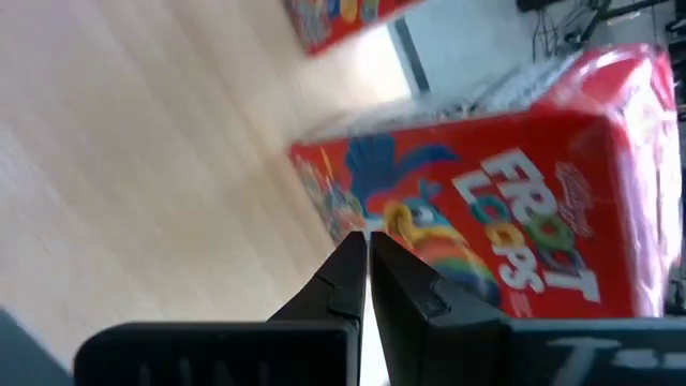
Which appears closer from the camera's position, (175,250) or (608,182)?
(608,182)

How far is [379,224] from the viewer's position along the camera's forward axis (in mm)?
139

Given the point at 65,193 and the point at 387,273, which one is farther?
the point at 65,193

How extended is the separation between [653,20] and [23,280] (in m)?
4.306

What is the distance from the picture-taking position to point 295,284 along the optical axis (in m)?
0.166

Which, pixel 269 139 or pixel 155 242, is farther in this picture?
pixel 269 139

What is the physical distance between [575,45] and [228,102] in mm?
2922

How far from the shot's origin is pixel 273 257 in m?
0.159

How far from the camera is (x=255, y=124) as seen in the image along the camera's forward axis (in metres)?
0.152

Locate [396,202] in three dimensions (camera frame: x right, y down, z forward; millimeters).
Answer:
(18, 3, 126)

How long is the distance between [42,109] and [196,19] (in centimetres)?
6.2

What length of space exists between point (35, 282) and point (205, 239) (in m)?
0.053

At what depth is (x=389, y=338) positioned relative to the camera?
8.1cm

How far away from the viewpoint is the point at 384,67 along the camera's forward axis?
0.190 m

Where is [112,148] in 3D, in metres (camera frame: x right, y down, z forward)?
(-0.081, -0.016, 0.122)

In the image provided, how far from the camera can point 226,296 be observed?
147 millimetres

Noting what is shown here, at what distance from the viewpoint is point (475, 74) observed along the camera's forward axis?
5.869 ft

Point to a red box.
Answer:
[504, 214]
